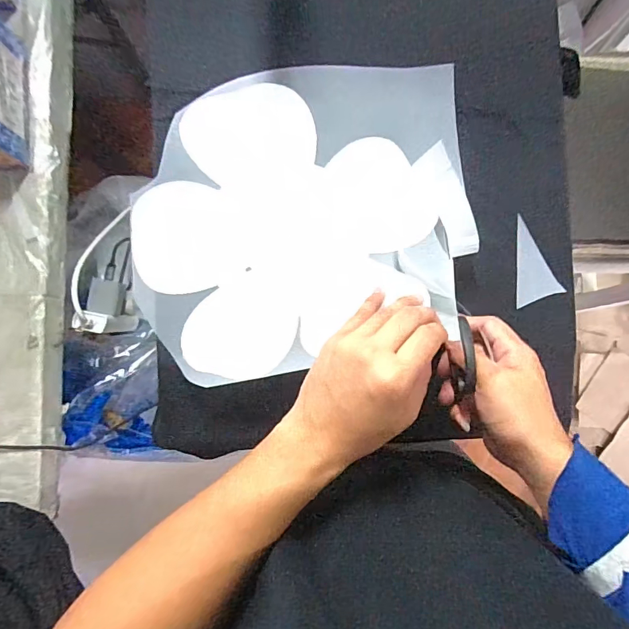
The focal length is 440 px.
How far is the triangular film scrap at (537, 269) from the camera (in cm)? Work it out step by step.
Endpoints: (518, 214), (518, 309)
Actual span: about 9.2 cm
Span in pixels = 309 - 214 = 95 px
Depth = focal length * actual span / span in pixels = 440 * 9.2 / 95 = 42.6 cm
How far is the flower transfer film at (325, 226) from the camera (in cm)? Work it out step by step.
Endpoints: (130, 232), (478, 232)
Actual span: about 31.6 cm
Span in pixels = 478 - 130 = 348 px
Depth = focal length * actual span / span in pixels = 440 * 31.6 / 348 = 40.0 cm
